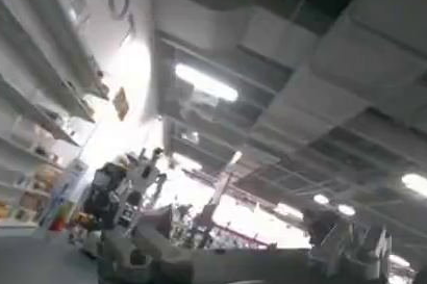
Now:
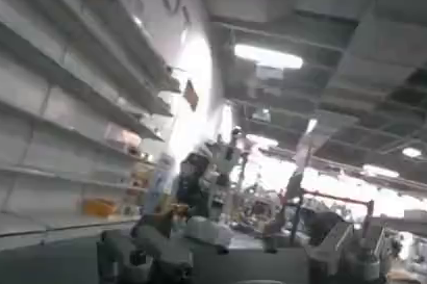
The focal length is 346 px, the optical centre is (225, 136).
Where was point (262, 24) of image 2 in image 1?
[206, 51]
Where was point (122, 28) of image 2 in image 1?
[54, 21]
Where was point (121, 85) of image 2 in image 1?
[41, 80]
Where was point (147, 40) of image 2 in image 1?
[81, 39]
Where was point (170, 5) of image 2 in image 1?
[115, 10]
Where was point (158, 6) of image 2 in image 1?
[103, 8]
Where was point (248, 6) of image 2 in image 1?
[195, 31]
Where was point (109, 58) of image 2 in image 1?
[31, 50]
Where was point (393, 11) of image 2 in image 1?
[323, 71]
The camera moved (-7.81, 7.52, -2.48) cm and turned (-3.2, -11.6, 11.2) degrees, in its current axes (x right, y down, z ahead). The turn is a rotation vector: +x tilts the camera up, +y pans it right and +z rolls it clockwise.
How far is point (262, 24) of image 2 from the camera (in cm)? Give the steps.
In image 1: (206, 51)
Lens distortion: small
Corrected for the turn = (206, 51) rotated by (3.2, 11.6, -11.2) degrees = (258, 28)
Shift in x = 258 - 262 = -4 px, too small to triangulate
Depth by eye: about 576.3 cm
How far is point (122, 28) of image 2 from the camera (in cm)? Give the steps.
In image 1: (54, 21)
Lens distortion: small
Corrected for the turn = (54, 21) rotated by (3.2, 11.6, -11.2) degrees = (113, 36)
Shift in x = 113 - 122 = -9 px, too small to triangulate
Depth by eye: about 285.6 cm
